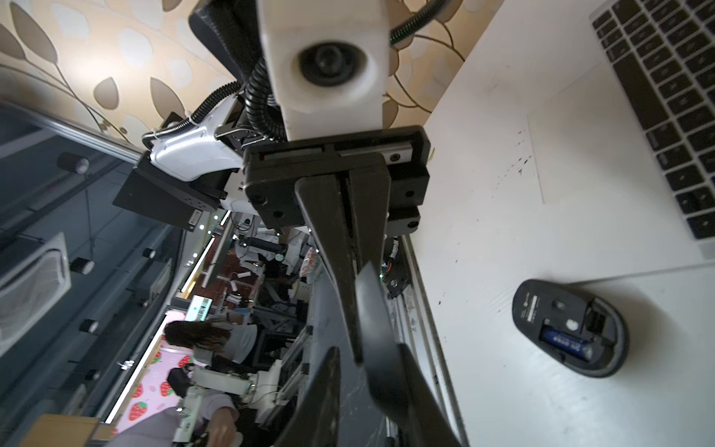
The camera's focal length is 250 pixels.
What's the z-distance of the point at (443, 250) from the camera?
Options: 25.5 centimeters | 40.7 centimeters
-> 40.7 centimeters
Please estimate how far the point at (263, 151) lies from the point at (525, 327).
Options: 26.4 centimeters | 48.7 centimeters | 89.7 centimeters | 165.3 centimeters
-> 26.4 centimeters
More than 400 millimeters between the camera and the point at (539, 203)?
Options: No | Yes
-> No
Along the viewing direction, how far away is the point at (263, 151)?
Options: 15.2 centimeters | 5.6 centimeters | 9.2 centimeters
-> 15.2 centimeters
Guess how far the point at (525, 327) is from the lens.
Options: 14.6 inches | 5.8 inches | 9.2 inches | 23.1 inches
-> 9.2 inches
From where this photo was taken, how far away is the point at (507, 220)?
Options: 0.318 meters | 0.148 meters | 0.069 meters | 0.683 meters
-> 0.318 meters
